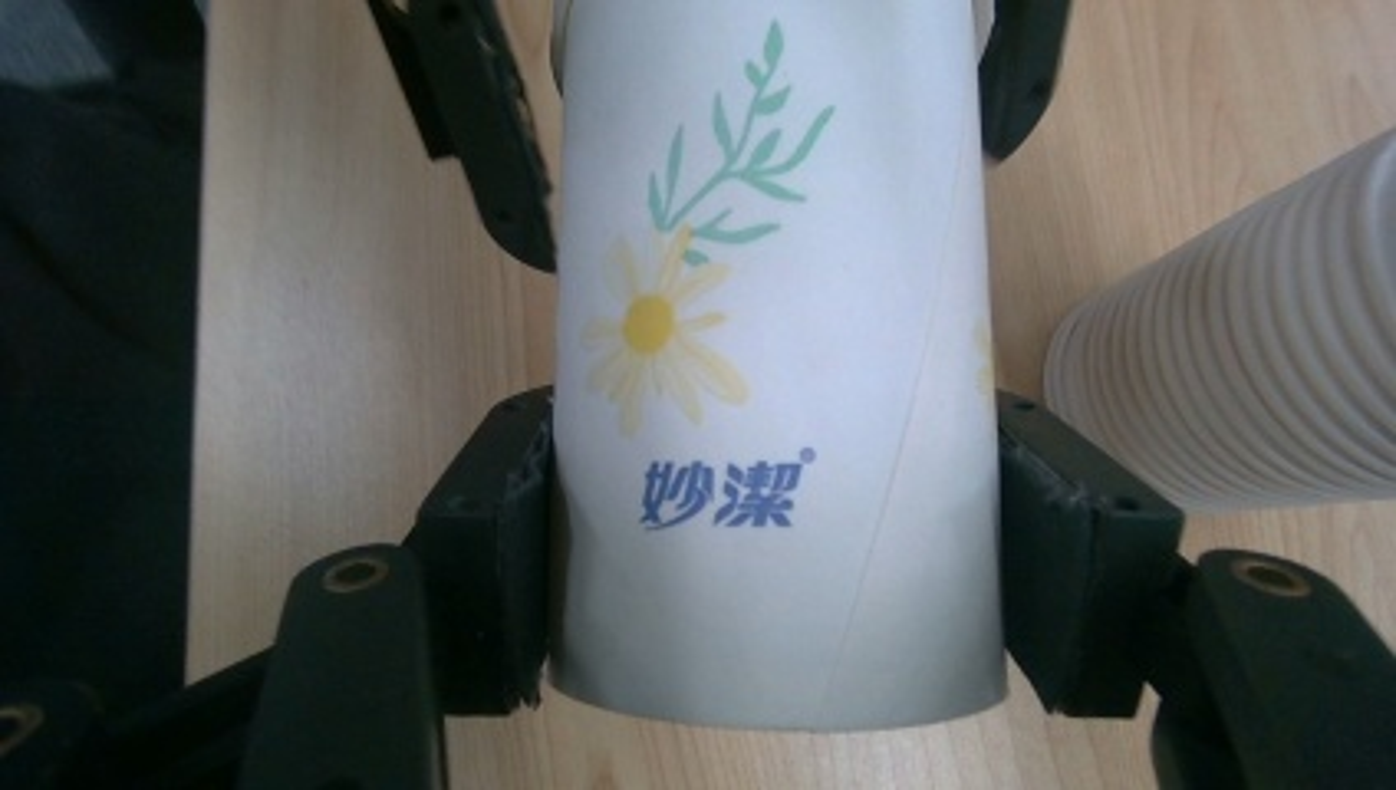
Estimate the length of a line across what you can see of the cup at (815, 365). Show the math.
Actual size ≈ 4.9 cm
Opposite edges: (558, 365), (989, 365)
Size in the image = 989 - 558 = 431 px
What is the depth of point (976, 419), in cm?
7.8
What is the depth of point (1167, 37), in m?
0.255
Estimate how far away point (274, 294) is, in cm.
20.4
